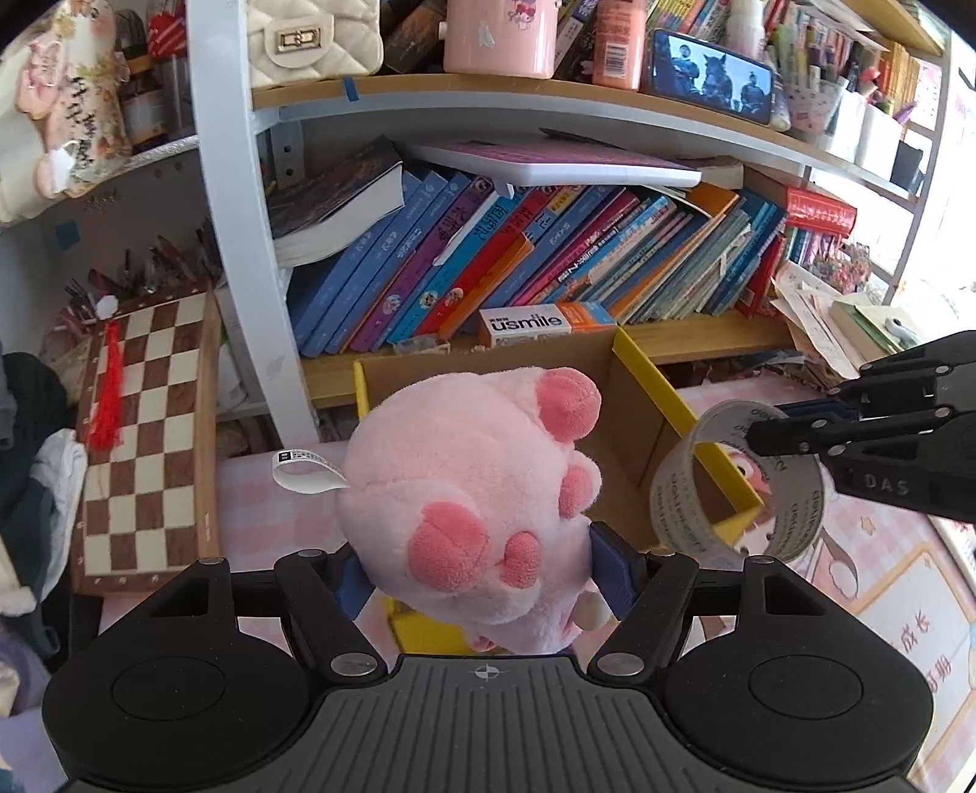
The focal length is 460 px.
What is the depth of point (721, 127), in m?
0.336
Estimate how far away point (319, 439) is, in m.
0.446
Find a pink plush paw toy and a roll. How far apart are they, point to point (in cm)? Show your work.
Pink plush paw toy: pixel (470, 507), depth ≈ 10.8 cm
Roll: pixel (735, 482), depth ≈ 27.6 cm
Difference across the image ≈ 17.4 cm
Depth difference = 27.6 − 10.8 = 16.8 cm
Distance = √(difference across the image² + depth difference²) = √(17.4² + 16.8²) = 24.2 cm
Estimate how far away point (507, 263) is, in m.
0.445
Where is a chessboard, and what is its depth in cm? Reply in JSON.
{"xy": [144, 427], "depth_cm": 30.6}
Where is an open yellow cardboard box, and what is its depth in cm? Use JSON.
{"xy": [656, 391], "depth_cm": 35.6}
